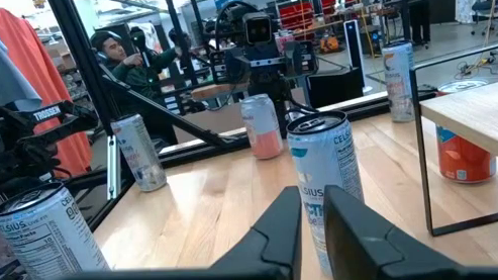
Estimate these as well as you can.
**Question:** Am I to the right of the can located at (40, 222), meaning I should slide left? (Y/N)
**Answer:** Y.

**Question:** Give the along-axis distance from the fingertip plane to the can located at (40, 222).
**Answer:** Only counting the approach direction, the can located at (40, 222) is forward of the fingertip plane by 141 millimetres.

**Question:** Determine the vertical component, in the gripper camera image, of the can located at (40, 222)'s offset from the gripper's pointing line.
**Answer:** In end-effector coordinates, the vertical delta from the gripper's pointing axis to the can located at (40, 222) is 99 millimetres down.

